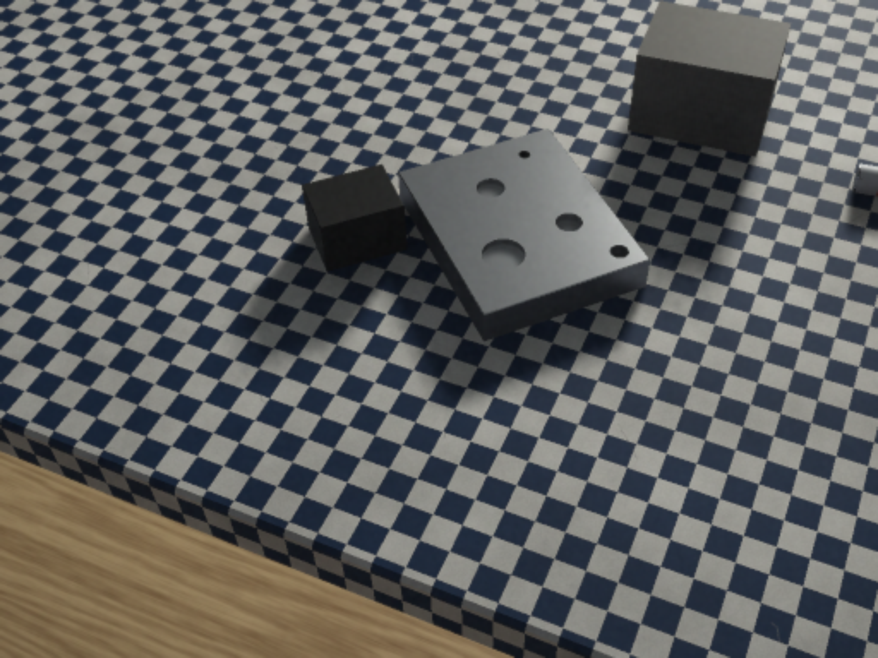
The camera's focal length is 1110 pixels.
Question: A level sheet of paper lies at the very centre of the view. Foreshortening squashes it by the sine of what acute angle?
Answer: Approximately 49°.

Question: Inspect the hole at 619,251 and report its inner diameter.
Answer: Approximately 0.9 centimetres.

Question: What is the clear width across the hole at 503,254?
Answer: Approximately 2.0 centimetres.

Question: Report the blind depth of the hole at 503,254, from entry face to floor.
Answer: Approximately 0.3 centimetres.

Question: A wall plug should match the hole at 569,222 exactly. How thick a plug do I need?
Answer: Approximately 1.3 centimetres.

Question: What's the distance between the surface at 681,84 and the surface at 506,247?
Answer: Approximately 13.3 centimetres.

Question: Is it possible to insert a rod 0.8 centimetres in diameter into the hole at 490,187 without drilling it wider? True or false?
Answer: True.

